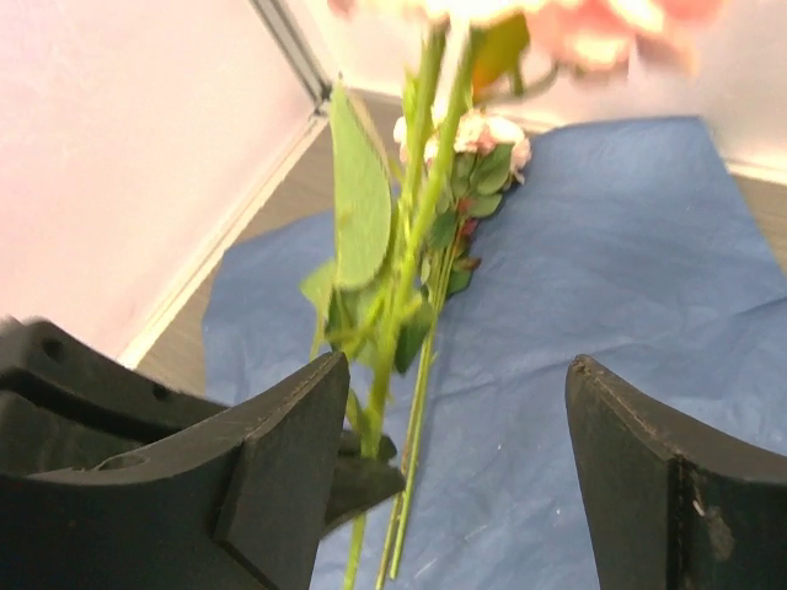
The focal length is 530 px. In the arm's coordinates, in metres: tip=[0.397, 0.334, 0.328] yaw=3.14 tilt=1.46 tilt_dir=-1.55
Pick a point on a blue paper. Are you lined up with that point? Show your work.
Blue paper: pixel (631, 275)
Spot straight below the gripper: (562, 543)
Gap right in the picture ≈ 0.087 m
Gap up in the picture ≈ 0.220 m
Picture right, in the arm's axes = (cos(yaw), sin(yaw)) = (cos(3.14), sin(3.14)) = (-1.000, 0.002)
Picture up, in the arm's axes = (-sin(yaw), cos(yaw)) = (-0.002, -1.000)
Move = gap right × picture right + gap up × picture up = 0.087 × (-1.000, 0.002) + 0.220 × (-0.002, -1.000) = (-0.087, -0.220) m
New position = tip + move = (0.397, 0.334) + (-0.087, -0.220) = (0.310, 0.114) m
Distance to move = √((-0.087)² + (-0.220)²) = 0.237 m
Lined up (within 0.02 m)? 0.237 ≥ 0.02, so no
